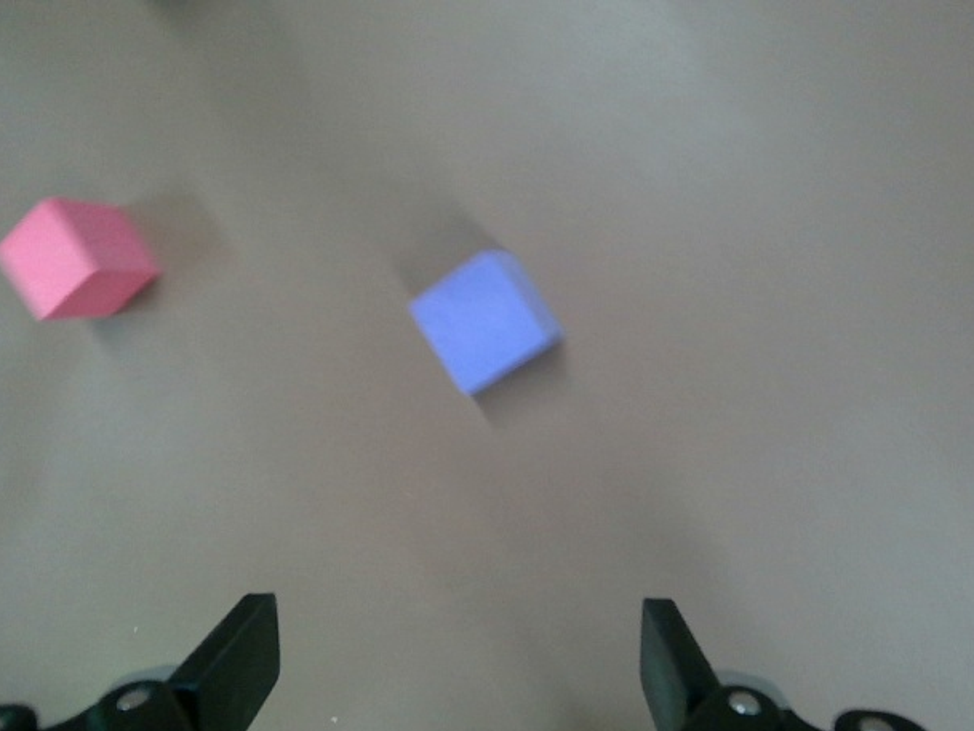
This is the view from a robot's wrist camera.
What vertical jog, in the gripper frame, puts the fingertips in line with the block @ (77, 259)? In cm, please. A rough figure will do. up: 12
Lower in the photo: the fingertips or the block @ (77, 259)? the fingertips
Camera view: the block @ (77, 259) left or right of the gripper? left
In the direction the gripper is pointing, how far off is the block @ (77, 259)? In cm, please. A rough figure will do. 28
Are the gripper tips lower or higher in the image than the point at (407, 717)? higher
